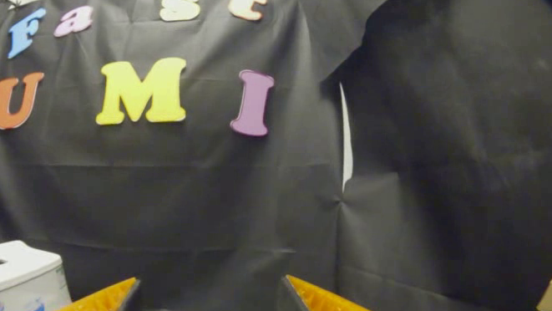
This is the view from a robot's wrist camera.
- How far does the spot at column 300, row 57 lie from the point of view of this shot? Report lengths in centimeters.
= 111.1
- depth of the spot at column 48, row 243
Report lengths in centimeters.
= 82.8
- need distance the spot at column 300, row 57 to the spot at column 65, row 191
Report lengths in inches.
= 48.6
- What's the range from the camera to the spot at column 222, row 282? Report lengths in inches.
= 38.2
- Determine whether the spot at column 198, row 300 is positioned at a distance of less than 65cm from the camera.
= no
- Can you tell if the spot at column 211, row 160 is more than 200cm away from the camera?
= no
